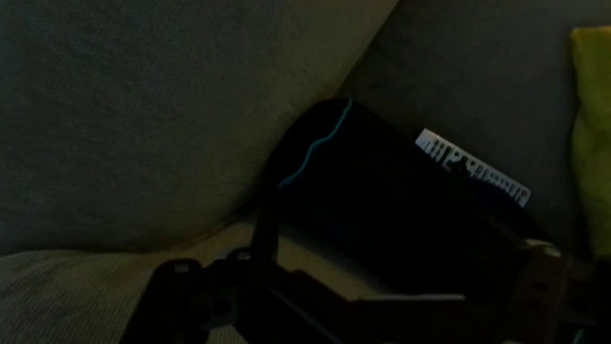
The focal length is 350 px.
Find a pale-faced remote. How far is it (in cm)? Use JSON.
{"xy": [474, 167], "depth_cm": 50.0}
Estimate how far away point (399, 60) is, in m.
0.510
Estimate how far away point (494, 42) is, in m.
0.487
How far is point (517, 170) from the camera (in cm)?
50.3
